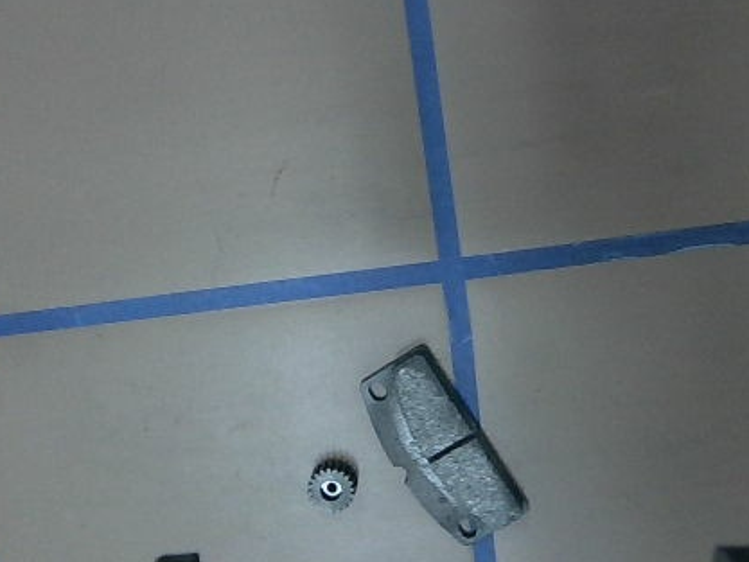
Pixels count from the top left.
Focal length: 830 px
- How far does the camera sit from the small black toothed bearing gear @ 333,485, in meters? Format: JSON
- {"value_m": 0.379}
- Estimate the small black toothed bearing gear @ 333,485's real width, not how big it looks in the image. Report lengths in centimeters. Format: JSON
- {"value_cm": 2.1}
